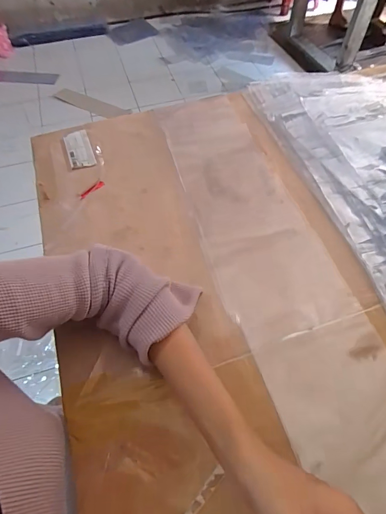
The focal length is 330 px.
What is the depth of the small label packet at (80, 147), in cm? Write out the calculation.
Edges: (74, 131), (85, 167)
Real size ≈ 6.3 cm
Apparent size = √((85 − 74)² + (167 − 131)²) = 38 px
Distance = focal length × real size / apparent size = 330 × 6.3 / 38 = 54.7 cm
